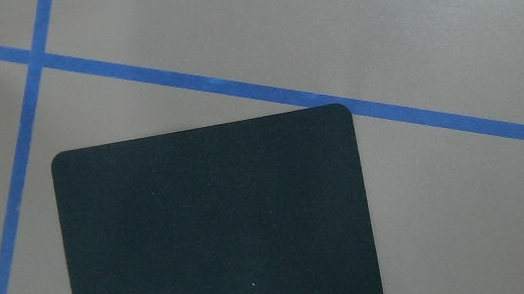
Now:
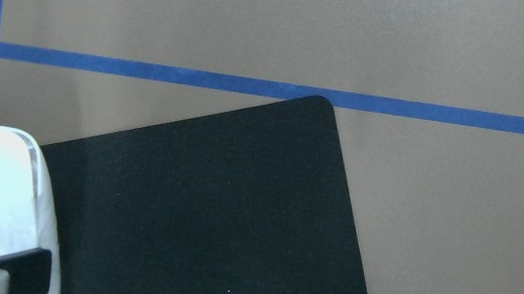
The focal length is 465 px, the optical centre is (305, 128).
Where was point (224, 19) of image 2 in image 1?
[251, 33]
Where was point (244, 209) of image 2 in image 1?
[268, 209]
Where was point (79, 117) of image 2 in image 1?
[117, 122]
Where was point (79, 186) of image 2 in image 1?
[116, 186]
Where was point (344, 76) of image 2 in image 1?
[361, 86]
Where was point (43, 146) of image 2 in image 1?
[83, 149]
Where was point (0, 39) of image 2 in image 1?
[47, 50]
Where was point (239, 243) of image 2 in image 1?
[263, 239]
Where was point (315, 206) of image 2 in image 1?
[335, 206]
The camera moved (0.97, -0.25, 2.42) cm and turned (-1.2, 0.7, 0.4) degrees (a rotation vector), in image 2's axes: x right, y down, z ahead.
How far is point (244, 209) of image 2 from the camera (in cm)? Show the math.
In image 1: (268, 209)
Lens distortion: small
With the camera's turn undone = (268, 209) rotated by (1.2, -0.7, -0.4) degrees = (263, 199)
Parallax in x = 263 - 244 = 19 px
Pixels from centre = 263 - 305 = -42 px
Depth = (focal length × move right - pixels from centre × move ahead) / parallax = (465 × 0.97 - (-42) × 2.42) / 19 = (451.05 - (-101.64)) / 19 = 552.69 / 19 = 29.1 cm
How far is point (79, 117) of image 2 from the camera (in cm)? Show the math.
In image 1: (117, 122)
Lens distortion: small
With the camera's turn undone = (117, 122) rotated by (1.2, -0.7, -0.4) degrees = (110, 114)
Parallax in x = 110 - 79 = 31 px
Pixels from centre = 110 - 305 = -195 px
Depth = (focal length × move right - pixels from centre × move ahead) / parallax = (465 × 0.97 - (-195) × 2.42) / 31 = (451.05 - (-471.9)) / 31 = 922.95 / 31 = 29.8 cm
